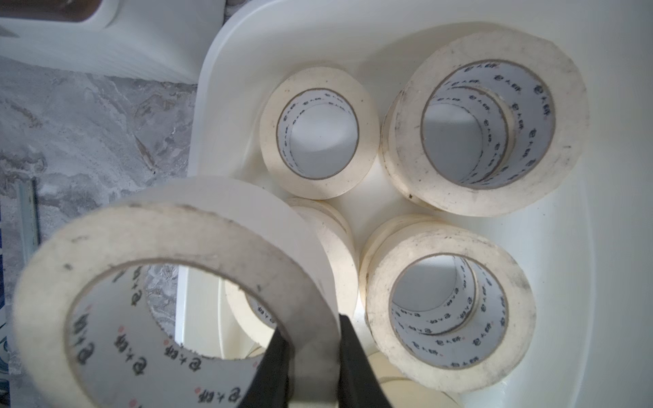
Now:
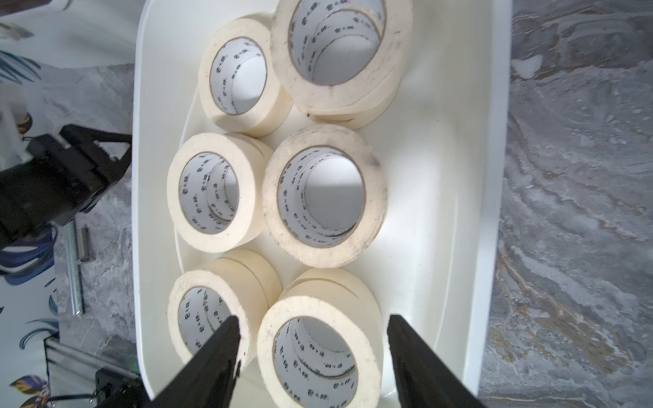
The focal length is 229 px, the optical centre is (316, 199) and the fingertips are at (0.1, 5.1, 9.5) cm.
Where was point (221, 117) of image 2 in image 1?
[287, 175]
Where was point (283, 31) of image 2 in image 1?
[416, 112]
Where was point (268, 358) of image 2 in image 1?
out of view
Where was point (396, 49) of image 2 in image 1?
[564, 166]
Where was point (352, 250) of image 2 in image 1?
[486, 376]
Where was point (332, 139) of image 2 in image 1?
[470, 250]
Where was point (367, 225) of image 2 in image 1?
[507, 352]
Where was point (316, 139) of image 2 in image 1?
[450, 246]
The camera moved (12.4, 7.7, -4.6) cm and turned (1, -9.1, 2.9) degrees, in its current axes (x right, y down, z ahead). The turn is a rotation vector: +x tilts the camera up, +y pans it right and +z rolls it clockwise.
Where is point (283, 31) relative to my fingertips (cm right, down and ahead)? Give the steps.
Match in image 1: (416, 112)
Lens distortion: small
Corrected for the turn = (416, 112) rotated by (-1, 9.1, -2.9) degrees = (457, 103)
Disparity in x = 457 - 283 = 174 px
Pixels from centre = 457 - 316 = 141 px
Depth = (focal length * move right - pixels from centre * move ahead) / disparity = (229 * 12.4 - 141 * (-4.6)) / 174 = (2839.6 - (-648.6)) / 174 = 3488.2 / 174 = 20.0 cm
Right of the camera: about -2.8 cm
Down from the camera: about -13.7 cm
From the fingertips = (right, down, depth) - fingertips = (-2.8, -13.7, 20.0) - (0.1, 5.1, 9.5) = (-2.9, -18.8, 10.5) cm
Would closing now pinch that exact spot? no
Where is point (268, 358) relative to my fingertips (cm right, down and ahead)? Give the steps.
Match in image 1: out of view, so can't triangulate
Depth: about 22.1 cm
Right of the camera: about -4.6 cm
Down from the camera: about 14.3 cm
From the fingertips = (right, down, depth) - fingertips = (-4.6, 14.3, 22.1) - (0.1, 5.1, 9.5) = (-4.7, 9.2, 12.6) cm
Would closing now pinch that exact spot? no
